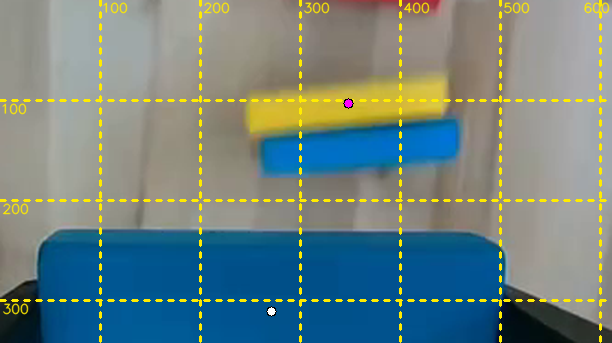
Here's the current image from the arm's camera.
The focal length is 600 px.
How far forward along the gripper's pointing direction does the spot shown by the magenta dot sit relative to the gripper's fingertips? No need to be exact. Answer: Approximately 13cm
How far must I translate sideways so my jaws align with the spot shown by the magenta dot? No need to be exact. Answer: Right: 4cm
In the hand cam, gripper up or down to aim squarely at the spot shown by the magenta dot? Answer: Up
